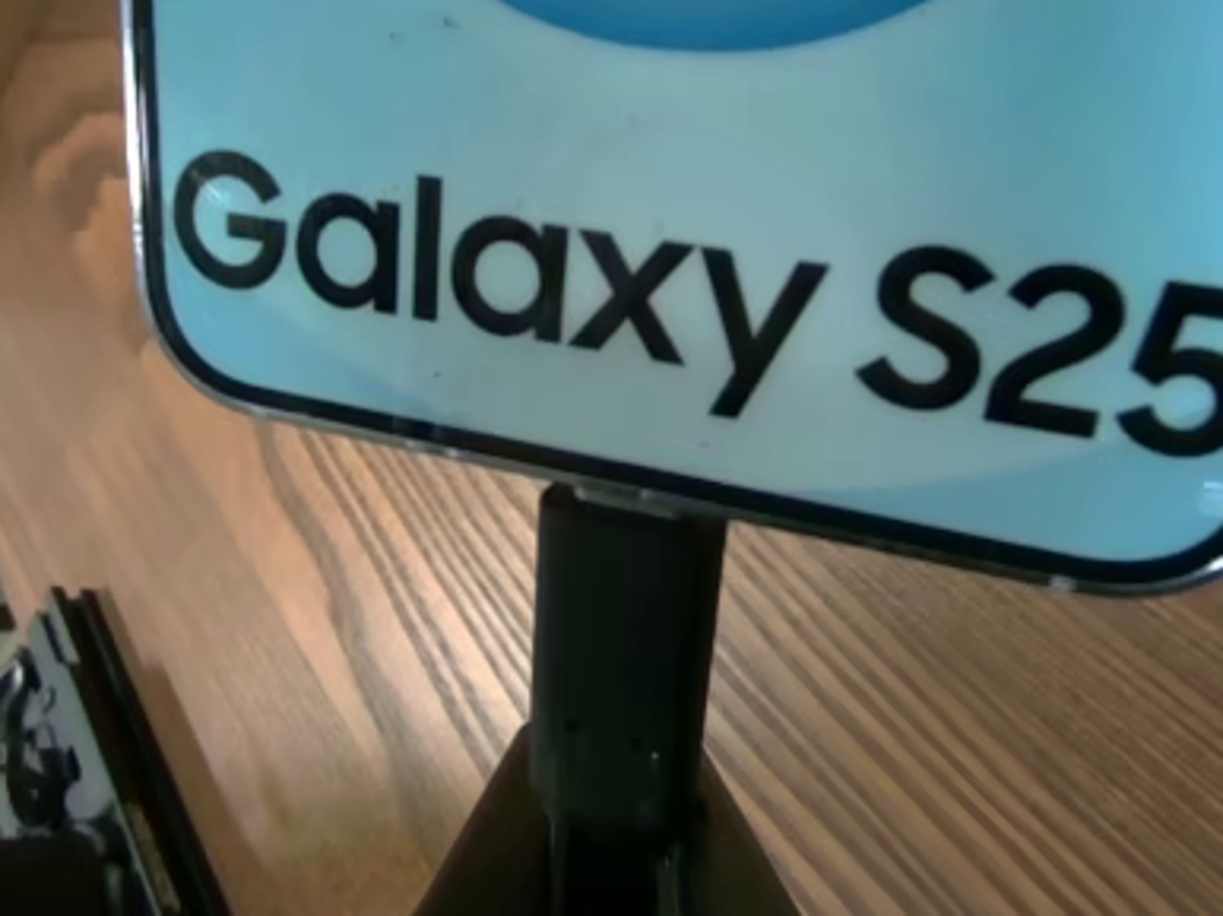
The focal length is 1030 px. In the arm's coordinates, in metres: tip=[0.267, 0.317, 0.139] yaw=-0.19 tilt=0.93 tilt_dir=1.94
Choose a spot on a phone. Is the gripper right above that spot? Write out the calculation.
Phone: pixel (787, 175)
Where the gripper would land: (1028, 753)
Gap right in the picture ≈ 0.039 m, after correcting for the viewing angle (in raw pixels, the point is left of the landing spot)
Gap up in the picture ≈ 0.032 m
Picture right, in the arm's axes = (cos(yaw), sin(yaw)) = (cos(-0.19), sin(-0.19)) = (0.982, -0.189)
Picture up, in the arm's axes = (-sin(yaw), cos(yaw)) = (0.189, 0.982)
Move = gap right × picture right + gap up × picture up = 0.039 × (0.982, -0.189) + 0.032 × (0.189, 0.982) = (0.044, 0.024) m
New position = tip + move = (0.267, 0.317) + (0.044, 0.024) = (0.311, 0.341) m
Length of the move = √(0.044² + 0.024²) = 0.050 m
Lined up (within 0.02 m)? 0.050 ≥ 0.02, so no
